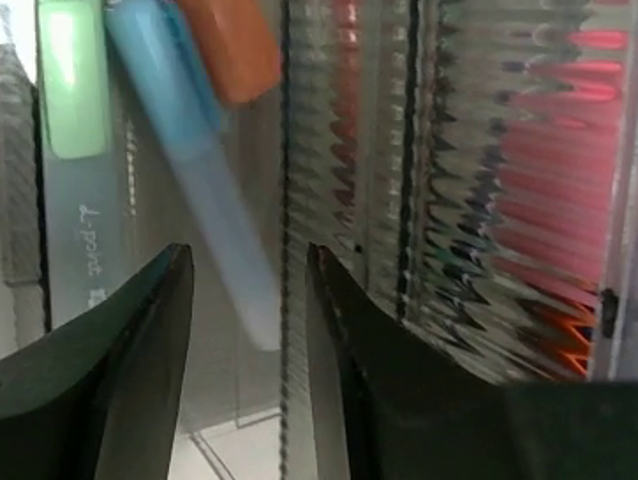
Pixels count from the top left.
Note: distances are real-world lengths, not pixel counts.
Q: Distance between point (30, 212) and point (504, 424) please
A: roughly 19.2 centimeters
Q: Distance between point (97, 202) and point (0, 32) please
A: roughly 5.7 centimeters
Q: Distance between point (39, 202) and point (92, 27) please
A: roughly 5.8 centimeters
